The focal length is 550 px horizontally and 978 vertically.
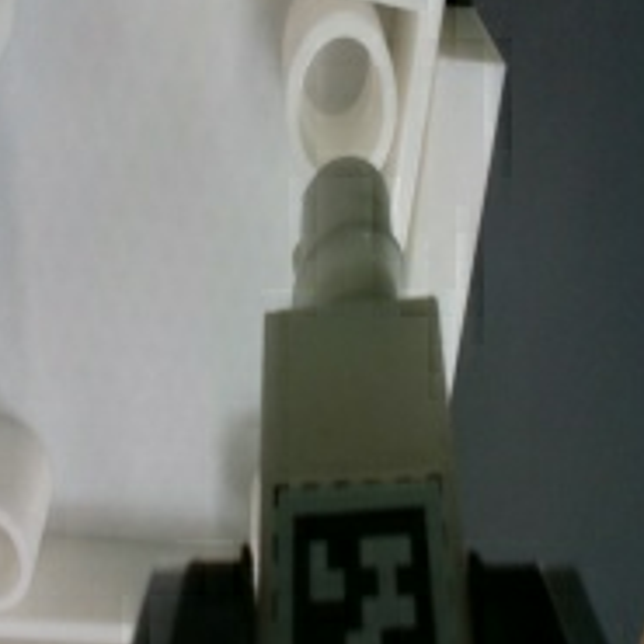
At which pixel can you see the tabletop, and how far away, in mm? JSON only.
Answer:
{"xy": [137, 241], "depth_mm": 204}

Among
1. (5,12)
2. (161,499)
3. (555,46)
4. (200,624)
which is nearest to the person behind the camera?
(200,624)

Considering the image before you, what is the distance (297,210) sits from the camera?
205mm

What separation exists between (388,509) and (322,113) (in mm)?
122

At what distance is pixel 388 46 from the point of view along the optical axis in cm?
17.4

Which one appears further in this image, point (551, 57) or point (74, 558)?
point (74, 558)

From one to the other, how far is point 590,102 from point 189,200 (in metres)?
0.148

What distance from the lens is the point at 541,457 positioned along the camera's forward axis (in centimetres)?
26.1

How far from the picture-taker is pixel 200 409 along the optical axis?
232 millimetres

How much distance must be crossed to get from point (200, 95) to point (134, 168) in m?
0.029

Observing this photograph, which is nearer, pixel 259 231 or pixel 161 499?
pixel 259 231

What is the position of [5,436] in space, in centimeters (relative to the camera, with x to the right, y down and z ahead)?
(-12.6, 2.6, 22.1)

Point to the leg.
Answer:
(353, 381)

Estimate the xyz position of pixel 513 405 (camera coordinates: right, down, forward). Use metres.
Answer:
(0.086, 0.021, 0.249)

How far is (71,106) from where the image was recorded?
184 millimetres

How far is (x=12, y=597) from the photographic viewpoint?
0.226 m

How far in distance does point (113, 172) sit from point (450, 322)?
0.124 meters

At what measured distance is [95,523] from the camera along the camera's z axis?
247 millimetres

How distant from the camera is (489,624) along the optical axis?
0.255ft
